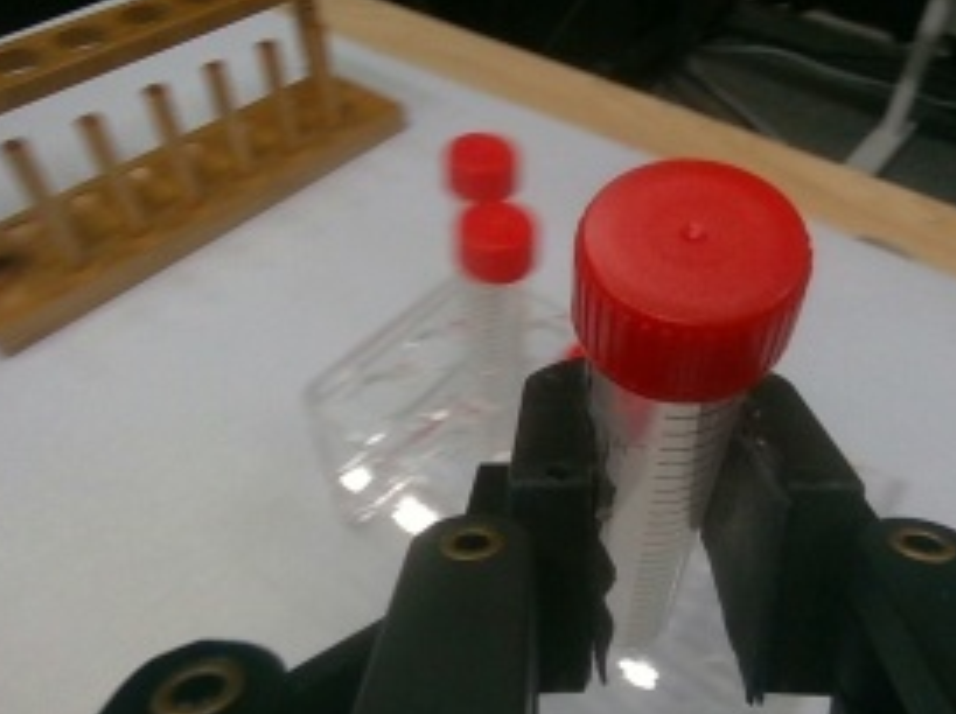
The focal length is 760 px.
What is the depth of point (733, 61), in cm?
188.4
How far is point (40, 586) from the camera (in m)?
0.25
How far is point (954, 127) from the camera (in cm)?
169.3
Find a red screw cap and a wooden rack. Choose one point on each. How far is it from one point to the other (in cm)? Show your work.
Red screw cap: at (695, 236), depth ≈ 6.8 cm
Wooden rack: at (29, 271), depth ≈ 32.6 cm
Difference in the image plane ≈ 24.9 cm
Depth difference = 32.6 - 6.8 = 25.8 cm
Total distance = sqrt(difference in the image plane^2 + depth difference^2) = sqrt(24.9^2 + 25.8^2) = 35.9 cm
